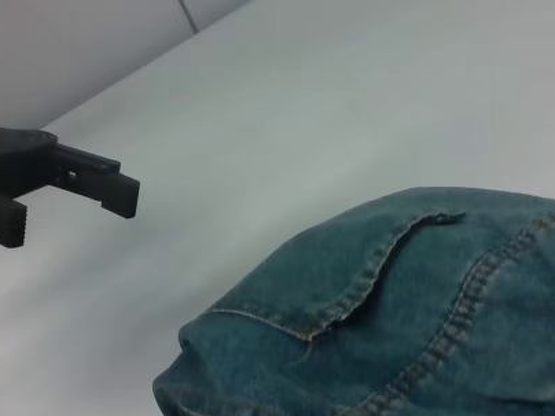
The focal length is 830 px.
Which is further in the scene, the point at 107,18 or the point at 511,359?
the point at 107,18

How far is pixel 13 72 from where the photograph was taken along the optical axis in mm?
800

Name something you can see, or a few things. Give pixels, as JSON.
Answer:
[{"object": "shorts", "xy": [434, 357]}]

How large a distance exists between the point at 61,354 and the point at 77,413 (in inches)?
2.40

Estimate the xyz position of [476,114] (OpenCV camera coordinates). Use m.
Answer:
(0.126, -0.059, 0.534)

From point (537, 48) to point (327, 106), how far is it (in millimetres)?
153

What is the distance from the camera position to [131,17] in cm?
82.1

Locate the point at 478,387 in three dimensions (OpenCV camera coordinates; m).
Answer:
(0.083, 0.075, 0.346)

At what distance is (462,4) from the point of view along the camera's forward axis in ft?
2.188

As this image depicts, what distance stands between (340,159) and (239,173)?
81mm

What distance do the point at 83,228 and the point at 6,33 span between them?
25.4cm

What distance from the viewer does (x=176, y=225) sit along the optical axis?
57.7 centimetres

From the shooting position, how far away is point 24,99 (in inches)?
32.26

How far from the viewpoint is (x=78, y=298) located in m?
0.553

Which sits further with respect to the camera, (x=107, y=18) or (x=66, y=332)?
(x=107, y=18)

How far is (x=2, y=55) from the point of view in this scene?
78.7 cm

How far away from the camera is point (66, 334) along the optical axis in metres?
0.526
